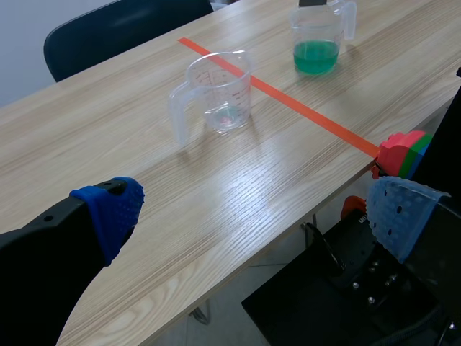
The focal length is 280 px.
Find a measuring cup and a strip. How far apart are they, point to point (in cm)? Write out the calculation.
Measuring cup: pixel (220, 90), depth: about 37.0 cm
Strip: pixel (348, 136), depth: about 38.9 cm
Offset across the image: about 18.5 cm
Depth offset = 38.9 - 37.0 = 1.9 cm
Total distance = sqrt(offset across the image^2 + depth offset^2) = sqrt(18.5^2 + 1.9^2) = 18.6 cm
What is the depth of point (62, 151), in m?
0.462
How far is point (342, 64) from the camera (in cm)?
50.1
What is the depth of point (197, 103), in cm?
48.9
